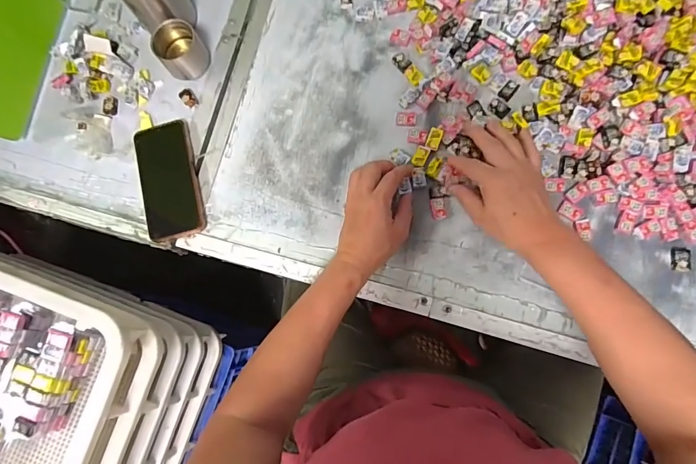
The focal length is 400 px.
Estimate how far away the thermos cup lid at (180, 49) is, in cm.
55.7
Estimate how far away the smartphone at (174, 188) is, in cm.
55.3
